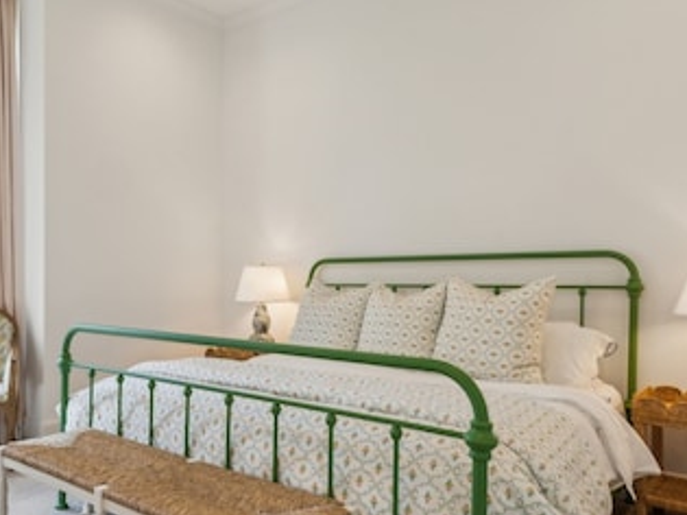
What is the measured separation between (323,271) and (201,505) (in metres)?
2.71

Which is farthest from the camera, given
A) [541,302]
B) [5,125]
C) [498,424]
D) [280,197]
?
[280,197]

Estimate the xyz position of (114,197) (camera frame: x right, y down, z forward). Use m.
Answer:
(-1.54, -0.41, 4.13)

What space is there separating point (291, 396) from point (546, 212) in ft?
6.74

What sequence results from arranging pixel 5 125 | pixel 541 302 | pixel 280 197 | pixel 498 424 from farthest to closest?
pixel 280 197, pixel 5 125, pixel 541 302, pixel 498 424

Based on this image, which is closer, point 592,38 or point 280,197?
point 592,38

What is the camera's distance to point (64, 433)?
7.93 ft

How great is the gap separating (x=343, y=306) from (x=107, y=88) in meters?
2.14

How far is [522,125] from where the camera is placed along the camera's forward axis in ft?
12.4

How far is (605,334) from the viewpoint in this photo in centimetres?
337

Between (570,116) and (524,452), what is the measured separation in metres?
2.25

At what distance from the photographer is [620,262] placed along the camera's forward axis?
11.4ft

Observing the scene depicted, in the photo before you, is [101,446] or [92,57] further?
[92,57]

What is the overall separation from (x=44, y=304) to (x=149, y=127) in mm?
1472

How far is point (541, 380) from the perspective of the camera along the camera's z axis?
311cm

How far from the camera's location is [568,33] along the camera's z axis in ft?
12.1

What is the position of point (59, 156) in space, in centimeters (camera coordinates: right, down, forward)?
(-178, -64, 379)

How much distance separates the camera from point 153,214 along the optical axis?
4407mm

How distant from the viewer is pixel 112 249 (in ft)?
13.4

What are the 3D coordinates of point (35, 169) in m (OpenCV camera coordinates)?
(-1.92, -0.56, 3.75)

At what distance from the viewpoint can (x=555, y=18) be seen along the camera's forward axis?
147 inches

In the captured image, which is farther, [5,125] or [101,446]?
[5,125]

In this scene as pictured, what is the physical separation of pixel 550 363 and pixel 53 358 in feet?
9.00
